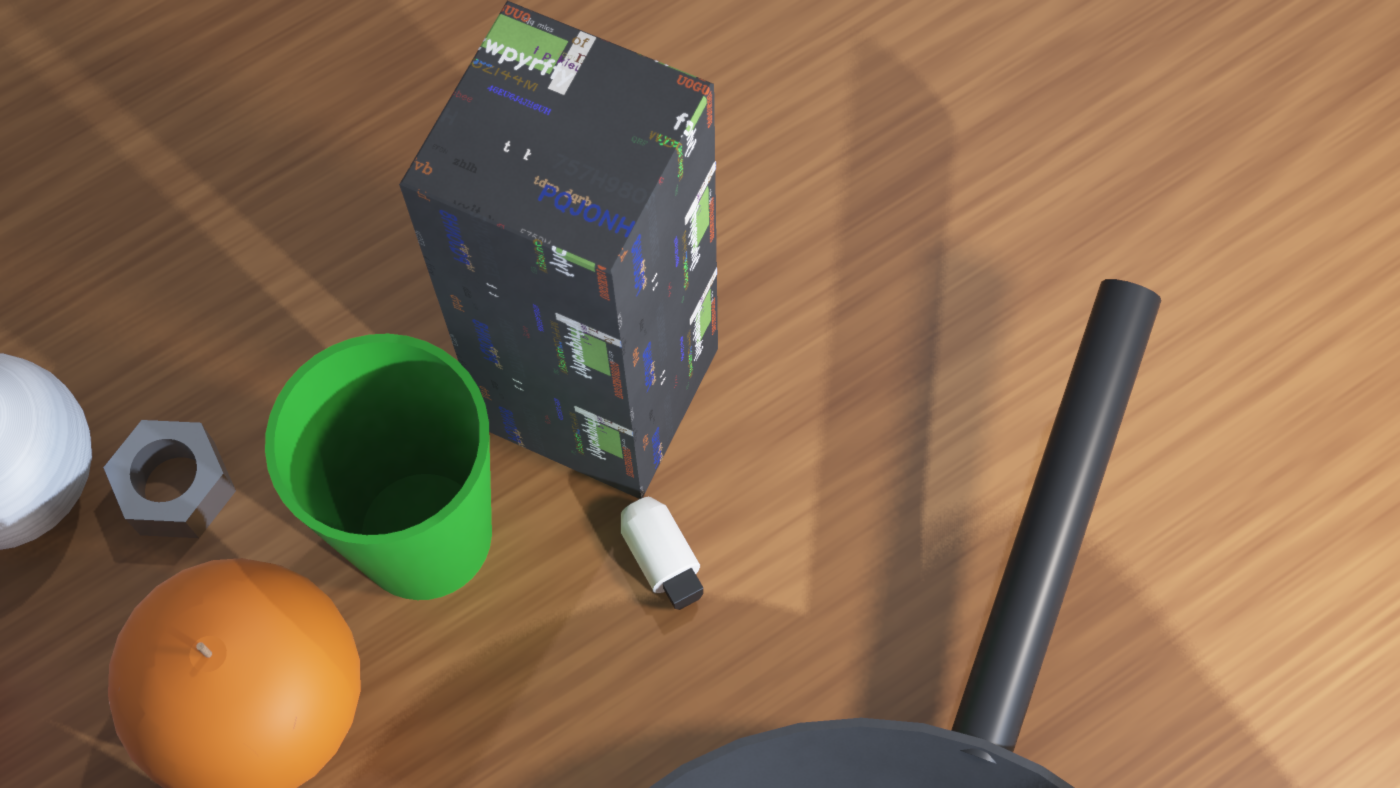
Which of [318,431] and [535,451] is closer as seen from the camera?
[318,431]

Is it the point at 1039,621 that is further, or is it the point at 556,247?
the point at 1039,621

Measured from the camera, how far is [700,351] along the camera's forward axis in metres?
0.73

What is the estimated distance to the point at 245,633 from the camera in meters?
0.65

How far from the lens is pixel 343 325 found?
0.77m

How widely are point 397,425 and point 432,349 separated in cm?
6.4

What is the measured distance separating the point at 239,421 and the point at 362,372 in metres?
0.11

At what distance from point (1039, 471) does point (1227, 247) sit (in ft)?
0.50

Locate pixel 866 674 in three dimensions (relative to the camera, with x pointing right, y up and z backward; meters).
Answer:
(0.060, -0.101, -0.716)

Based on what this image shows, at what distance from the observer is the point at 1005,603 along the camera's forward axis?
673 millimetres

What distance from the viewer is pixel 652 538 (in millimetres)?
718

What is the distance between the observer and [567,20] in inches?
32.22

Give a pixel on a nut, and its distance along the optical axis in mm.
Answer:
(155, 451), 739 mm

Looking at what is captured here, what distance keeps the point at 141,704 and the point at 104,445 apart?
14.3 centimetres

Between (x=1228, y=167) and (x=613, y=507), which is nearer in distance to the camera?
(x=613, y=507)

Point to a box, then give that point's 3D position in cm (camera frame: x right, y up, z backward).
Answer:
(574, 242), at (-3.5, 4.3, -55.8)

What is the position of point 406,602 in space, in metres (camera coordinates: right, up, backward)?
(-0.108, -0.077, -0.729)

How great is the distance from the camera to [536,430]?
2.369 ft

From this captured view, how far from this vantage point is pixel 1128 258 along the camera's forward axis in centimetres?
77.5
